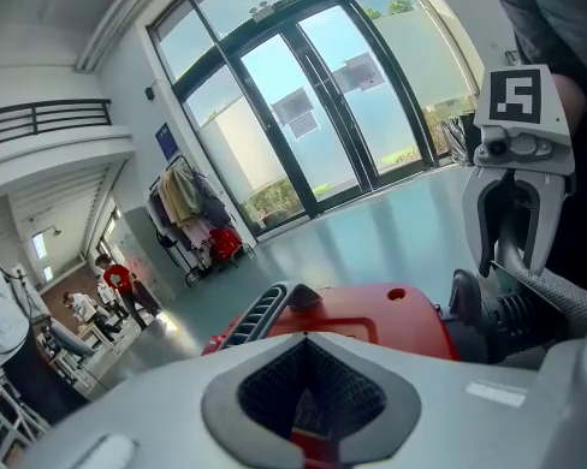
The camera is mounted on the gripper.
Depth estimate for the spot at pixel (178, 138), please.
209.3 centimeters
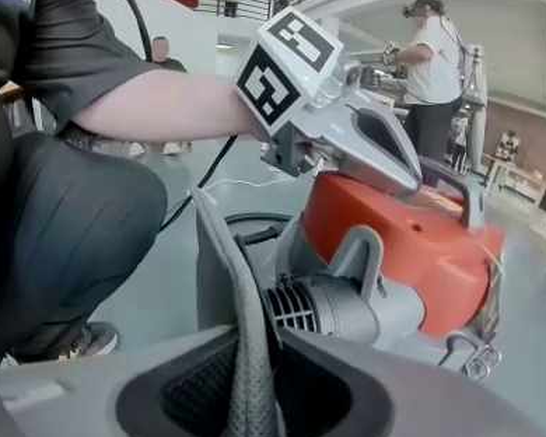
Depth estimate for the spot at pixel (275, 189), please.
132.0 centimeters
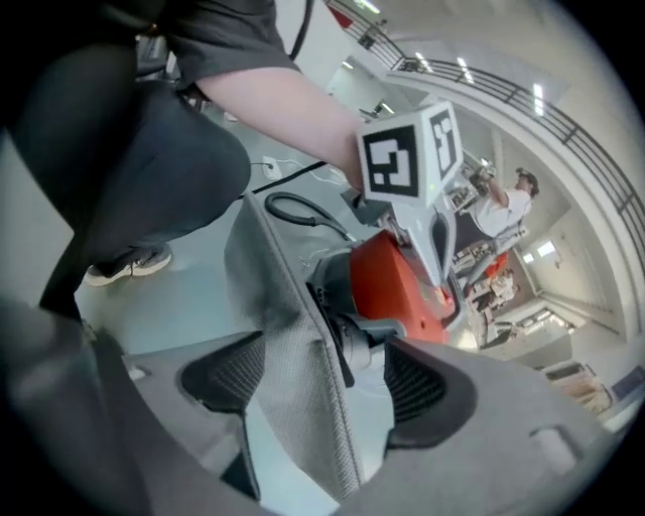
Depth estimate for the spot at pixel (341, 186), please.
132.0 centimeters
